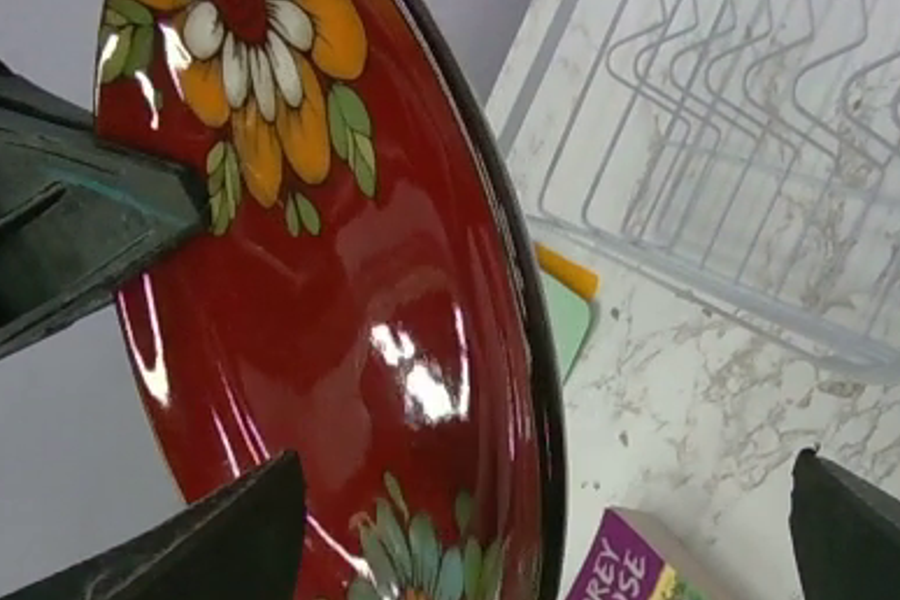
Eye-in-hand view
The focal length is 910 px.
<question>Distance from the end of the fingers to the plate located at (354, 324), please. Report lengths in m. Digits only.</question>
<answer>0.050</answer>
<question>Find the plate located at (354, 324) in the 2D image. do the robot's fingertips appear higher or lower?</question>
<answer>lower</answer>
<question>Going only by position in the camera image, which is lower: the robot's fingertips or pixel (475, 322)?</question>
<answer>the robot's fingertips</answer>
